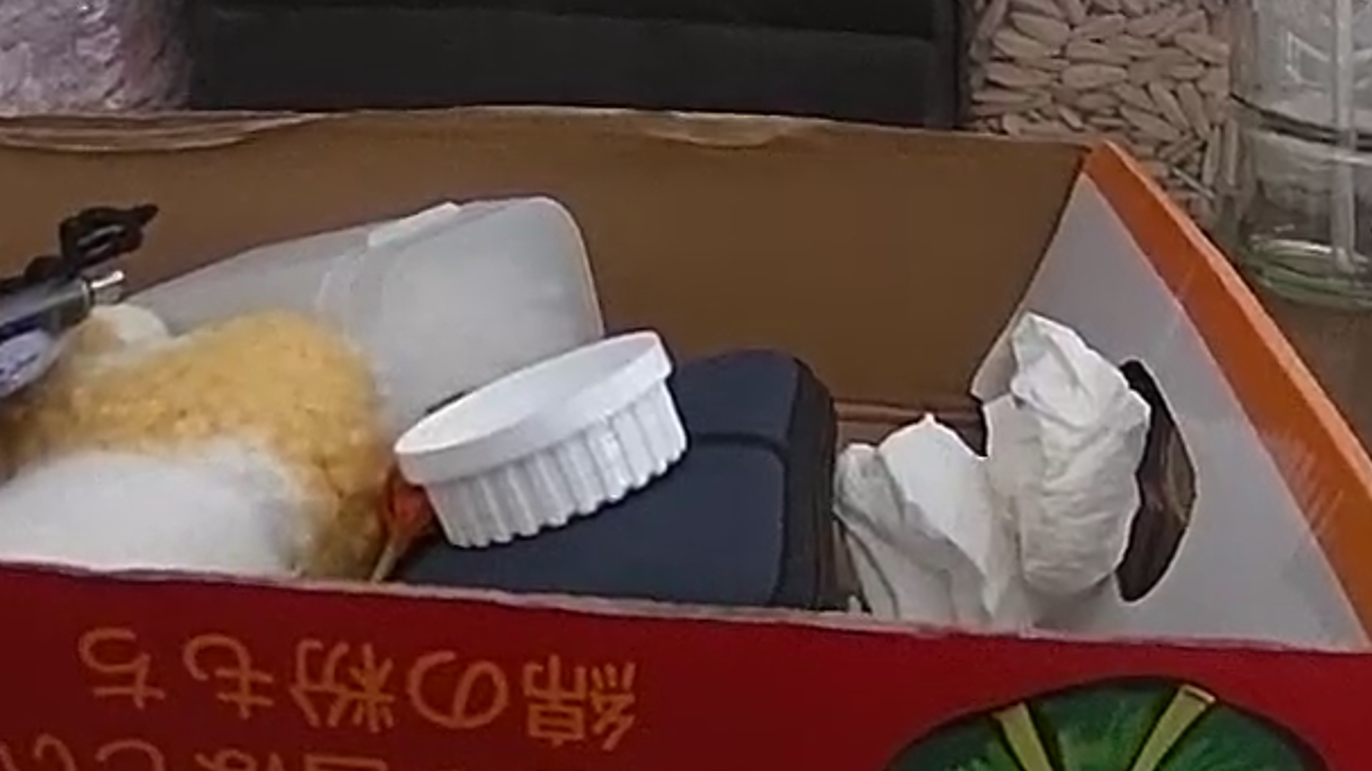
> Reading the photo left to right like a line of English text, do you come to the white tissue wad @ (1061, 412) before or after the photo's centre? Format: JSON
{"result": "after"}
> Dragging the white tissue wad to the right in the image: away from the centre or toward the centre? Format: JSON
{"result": "away from the centre"}
